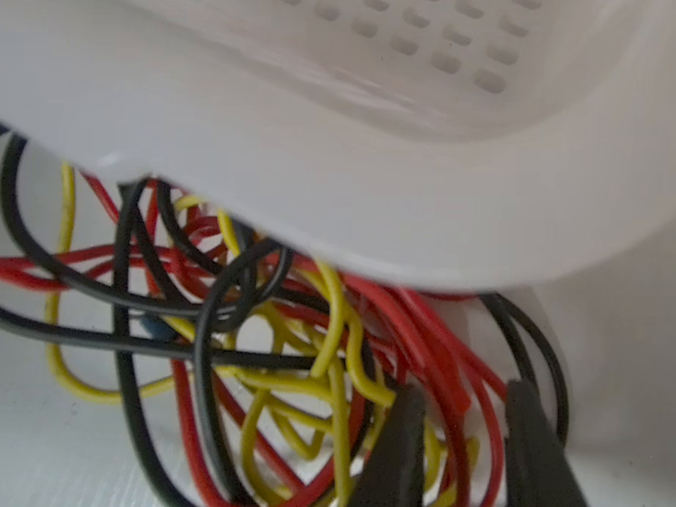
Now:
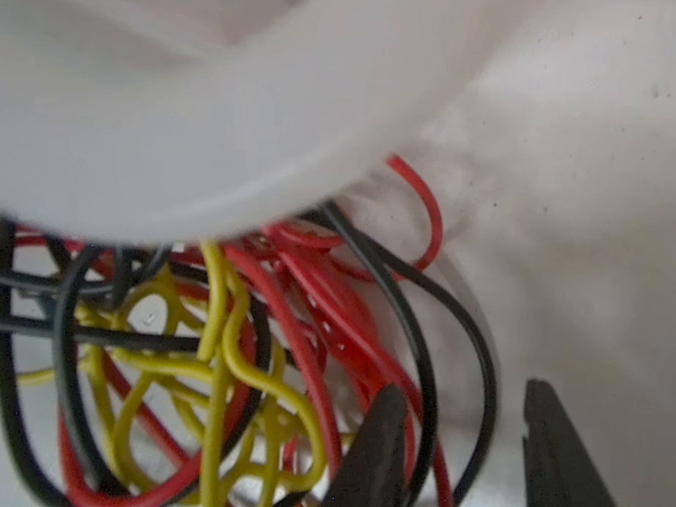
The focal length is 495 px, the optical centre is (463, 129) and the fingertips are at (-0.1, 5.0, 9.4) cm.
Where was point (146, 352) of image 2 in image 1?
[262, 371]
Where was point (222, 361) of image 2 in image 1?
[344, 379]
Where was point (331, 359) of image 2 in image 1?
[409, 374]
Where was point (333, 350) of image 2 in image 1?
[408, 366]
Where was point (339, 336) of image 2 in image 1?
[407, 352]
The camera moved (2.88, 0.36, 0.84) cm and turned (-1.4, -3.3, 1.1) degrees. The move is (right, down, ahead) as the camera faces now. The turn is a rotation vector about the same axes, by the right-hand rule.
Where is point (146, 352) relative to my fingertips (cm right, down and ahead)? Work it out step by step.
Match in image 1: (262, 371)
Lens distortion: small
Corrected for the turn = (262, 371) rotated by (1.4, 3.3, -1.1) degrees = (301, 355)
Shift in x = 301 - 146 = 155 px
Pixels from centre = 301 - 463 = -162 px
Depth = (focal length × move right - pixels from centre × move ahead) / shift = (495 × 2.88 - (-162) × 0.84) / 155 = (1425.6 - (-136.08)) / 155 = 1561.68 / 155 = 10.1 cm
Right of the camera ≈ -6.5 cm
Down from the camera ≈ 4.3 cm
Offset = (right, down, depth) - fingertips = (-6.5, 4.3, 10.1) - (-0.1, 5.0, 9.4) = (-6.4, -0.7, 0.7) cm
Between the fingers? no
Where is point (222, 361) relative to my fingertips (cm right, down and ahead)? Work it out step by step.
Match in image 1: (344, 379)
Lens distortion: small
Corrected for the turn = (344, 379) rotated by (1.4, 3.3, -1.1) degrees = (380, 363)
Shift in x = 380 - 222 = 158 px
Pixels from centre = 380 - 463 = -83 px
Depth = (focal length × move right - pixels from centre × move ahead) / shift = (495 × 2.88 - (-83) × 0.84) / 158 = (1425.6 - (-69.72)) / 158 = 1495.32 / 158 = 9.5 cm
Right of the camera ≈ -4.6 cm
Down from the camera ≈ 4.2 cm
Offset = (right, down, depth) - fingertips = (-4.6, 4.2, 9.5) - (-0.1, 5.0, 9.4) = (-4.5, -0.8, 0.1) cm
Between the fingers? maybe
